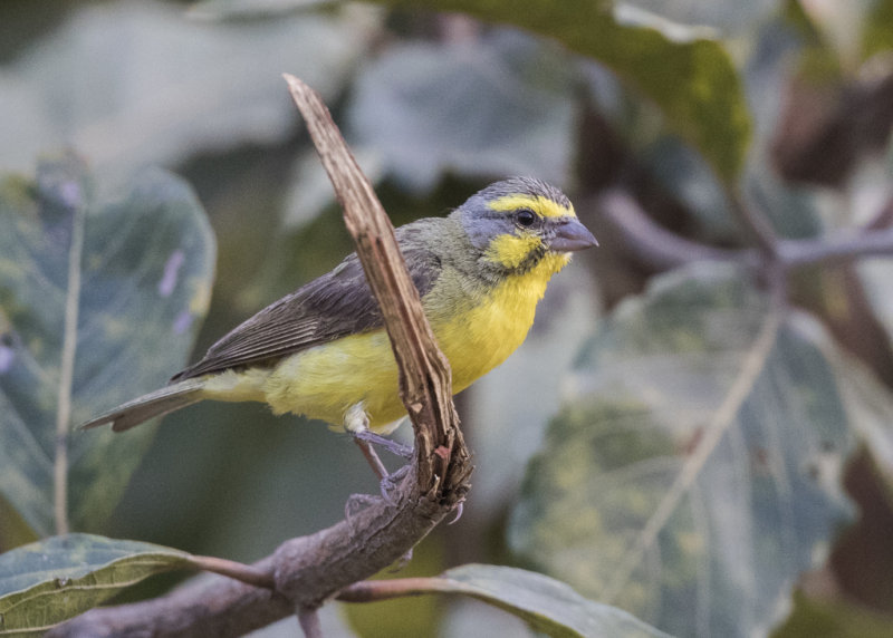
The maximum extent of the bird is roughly 10.8 cm.
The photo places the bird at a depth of 30.0 cm.
